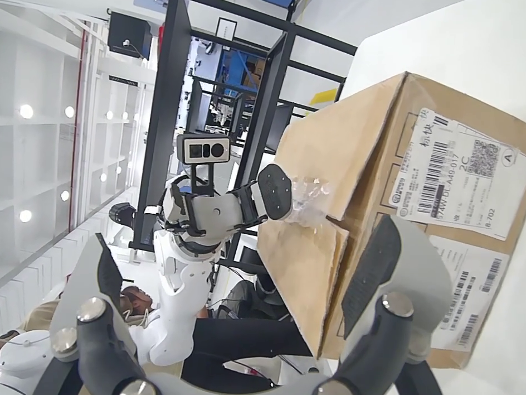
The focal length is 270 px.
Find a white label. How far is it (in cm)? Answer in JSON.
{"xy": [459, 178], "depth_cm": 22.1}
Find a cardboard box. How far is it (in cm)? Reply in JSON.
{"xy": [410, 147], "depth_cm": 21.1}
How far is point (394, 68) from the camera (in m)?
0.46
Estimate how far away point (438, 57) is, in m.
0.36
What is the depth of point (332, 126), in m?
0.30
